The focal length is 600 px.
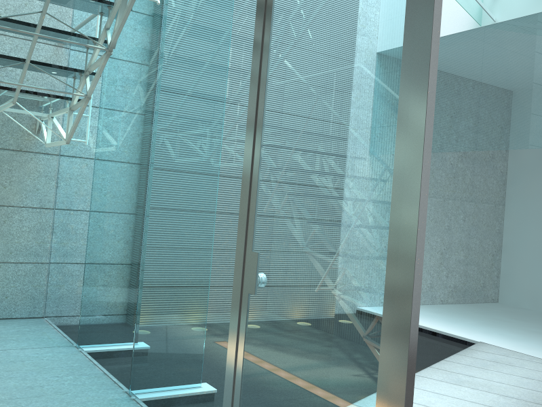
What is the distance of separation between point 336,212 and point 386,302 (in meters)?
0.31

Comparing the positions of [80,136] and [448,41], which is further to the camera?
[448,41]

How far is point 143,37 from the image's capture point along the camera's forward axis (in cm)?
317

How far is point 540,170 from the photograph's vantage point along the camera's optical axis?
23.1 feet

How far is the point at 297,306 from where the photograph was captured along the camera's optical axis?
1.82 meters

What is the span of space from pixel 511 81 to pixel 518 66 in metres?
0.13

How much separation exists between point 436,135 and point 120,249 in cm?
333

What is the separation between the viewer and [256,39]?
213 centimetres

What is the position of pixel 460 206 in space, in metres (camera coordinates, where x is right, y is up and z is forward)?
(2.22, -0.04, 6.98)

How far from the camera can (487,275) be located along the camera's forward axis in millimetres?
7292

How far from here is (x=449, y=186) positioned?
22.5ft

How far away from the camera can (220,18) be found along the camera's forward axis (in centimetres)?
242

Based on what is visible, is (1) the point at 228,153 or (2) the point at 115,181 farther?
(2) the point at 115,181

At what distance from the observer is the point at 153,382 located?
2.71 metres

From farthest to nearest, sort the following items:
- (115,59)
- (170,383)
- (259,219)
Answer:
(115,59), (170,383), (259,219)

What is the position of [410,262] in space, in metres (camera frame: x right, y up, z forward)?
(0.33, -0.14, 1.43)

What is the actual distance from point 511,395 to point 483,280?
4024 mm

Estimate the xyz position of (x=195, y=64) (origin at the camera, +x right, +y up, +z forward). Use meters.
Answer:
(-0.33, 0.60, 2.59)

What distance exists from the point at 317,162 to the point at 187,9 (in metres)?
1.30

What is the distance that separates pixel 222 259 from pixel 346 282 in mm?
728

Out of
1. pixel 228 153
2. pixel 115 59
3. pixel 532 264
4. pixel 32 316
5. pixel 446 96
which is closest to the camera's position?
pixel 228 153

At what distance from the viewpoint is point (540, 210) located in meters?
7.01

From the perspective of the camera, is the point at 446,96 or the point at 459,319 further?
the point at 459,319
